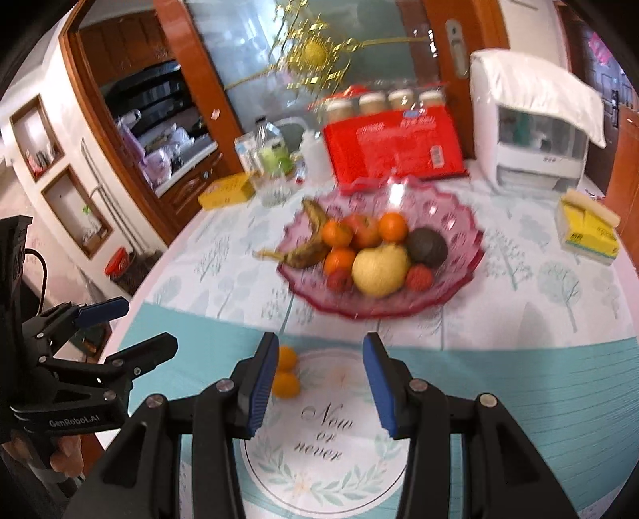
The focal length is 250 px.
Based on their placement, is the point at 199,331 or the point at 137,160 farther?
the point at 137,160

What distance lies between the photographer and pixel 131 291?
3.927ft

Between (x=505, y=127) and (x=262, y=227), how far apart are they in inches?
21.05

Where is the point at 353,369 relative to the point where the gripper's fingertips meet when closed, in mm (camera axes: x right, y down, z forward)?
(37, 72, 135)

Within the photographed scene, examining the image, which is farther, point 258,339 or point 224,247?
point 224,247

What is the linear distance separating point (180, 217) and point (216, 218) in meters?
0.95

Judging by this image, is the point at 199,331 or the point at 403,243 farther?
the point at 199,331

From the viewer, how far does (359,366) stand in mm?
265

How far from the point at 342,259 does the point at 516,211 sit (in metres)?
0.36

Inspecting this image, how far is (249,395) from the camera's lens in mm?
73

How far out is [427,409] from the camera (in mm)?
64

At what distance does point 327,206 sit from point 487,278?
0.28 metres

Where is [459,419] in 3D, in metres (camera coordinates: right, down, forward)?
(0.047, 0.049, 0.062)

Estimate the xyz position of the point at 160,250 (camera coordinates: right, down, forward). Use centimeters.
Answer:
(-105.7, -15.9, 135.9)

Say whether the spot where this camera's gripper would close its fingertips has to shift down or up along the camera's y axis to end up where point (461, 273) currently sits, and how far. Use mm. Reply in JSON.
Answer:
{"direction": "up", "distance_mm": 38}

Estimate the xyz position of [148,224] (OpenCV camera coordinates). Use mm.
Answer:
(-1042, -308, 1189)

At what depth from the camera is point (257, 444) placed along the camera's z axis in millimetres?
227

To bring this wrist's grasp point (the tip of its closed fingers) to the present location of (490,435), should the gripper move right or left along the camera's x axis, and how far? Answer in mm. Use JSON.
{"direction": "right", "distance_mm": 50}

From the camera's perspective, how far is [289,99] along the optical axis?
0.56 metres

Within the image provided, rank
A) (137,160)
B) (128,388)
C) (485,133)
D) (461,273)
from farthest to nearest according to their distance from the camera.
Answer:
(137,160) → (485,133) → (461,273) → (128,388)

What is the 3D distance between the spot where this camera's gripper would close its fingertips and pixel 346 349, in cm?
16.6

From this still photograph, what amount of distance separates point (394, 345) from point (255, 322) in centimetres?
20.1

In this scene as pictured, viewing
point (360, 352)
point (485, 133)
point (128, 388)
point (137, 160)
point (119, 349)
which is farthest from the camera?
point (137, 160)

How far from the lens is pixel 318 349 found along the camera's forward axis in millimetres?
293

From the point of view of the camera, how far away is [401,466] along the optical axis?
177mm

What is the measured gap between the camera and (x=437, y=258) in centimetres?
26.7

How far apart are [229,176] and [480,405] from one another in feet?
6.56
